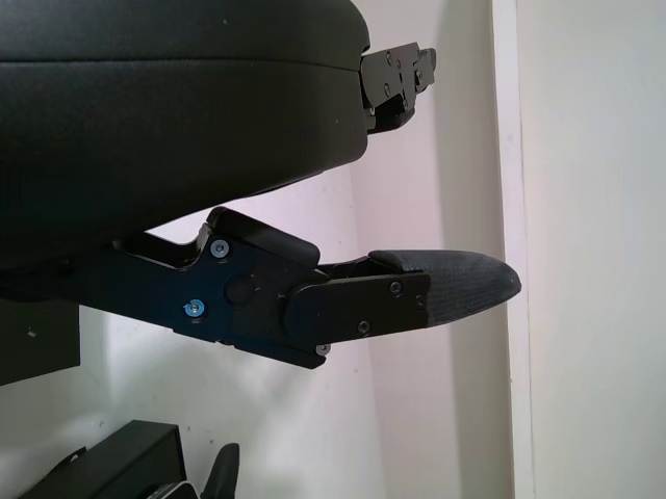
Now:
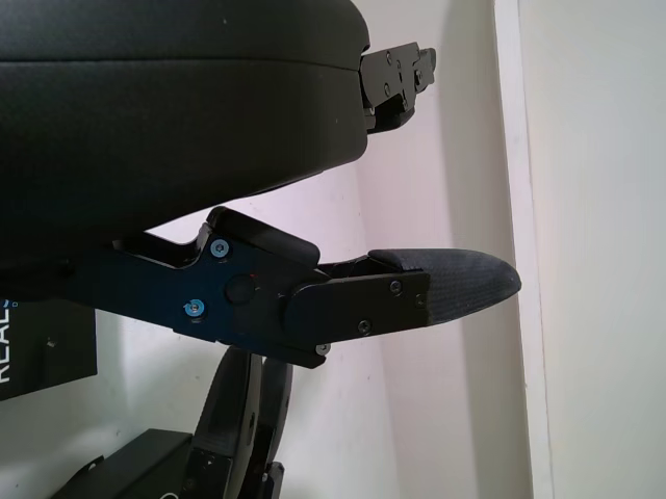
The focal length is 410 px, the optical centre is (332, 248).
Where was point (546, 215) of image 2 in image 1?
[536, 215]
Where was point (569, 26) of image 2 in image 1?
[565, 28]
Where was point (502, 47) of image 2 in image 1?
[498, 46]
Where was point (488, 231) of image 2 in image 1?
[479, 229]
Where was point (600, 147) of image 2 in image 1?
[591, 149]
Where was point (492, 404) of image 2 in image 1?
[478, 399]
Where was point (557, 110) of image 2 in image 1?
[550, 111]
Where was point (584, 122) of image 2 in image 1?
[576, 123]
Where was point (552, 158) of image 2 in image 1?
[543, 158]
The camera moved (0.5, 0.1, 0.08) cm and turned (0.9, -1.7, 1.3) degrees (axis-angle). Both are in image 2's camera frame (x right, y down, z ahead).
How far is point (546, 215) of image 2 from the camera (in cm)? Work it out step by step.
Same point in image 1: (536, 215)
Lens distortion: small
With the camera's turn undone = (536, 215) rotated by (-0.9, 1.7, -1.3) degrees = (550, 216)
Parallax in x = 550 - 546 = 4 px, too small to triangulate
Depth by eye ≈ 49.0 cm
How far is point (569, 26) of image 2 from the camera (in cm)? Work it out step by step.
Same point in image 1: (565, 28)
Lens distortion: small
With the camera's turn undone = (565, 28) rotated by (-0.9, 1.7, -1.3) degrees = (574, 27)
Parallax in x = 574 - 569 = 5 px, too small to triangulate
Depth by eye ≈ 46.2 cm
